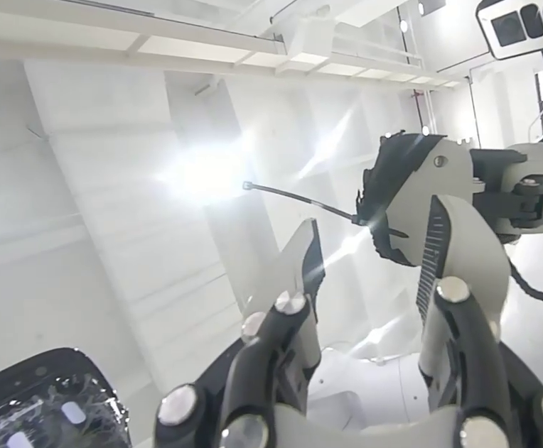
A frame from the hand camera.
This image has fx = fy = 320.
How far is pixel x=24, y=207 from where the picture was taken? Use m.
Approximately 4.58 metres.
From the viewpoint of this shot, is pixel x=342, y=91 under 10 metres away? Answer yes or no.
Yes.
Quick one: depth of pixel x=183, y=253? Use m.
Approximately 4.82 metres.
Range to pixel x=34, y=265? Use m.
Approximately 4.62 metres.
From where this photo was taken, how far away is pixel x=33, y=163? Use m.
Approximately 4.58 metres.
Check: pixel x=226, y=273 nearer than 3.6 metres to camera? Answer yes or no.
No.
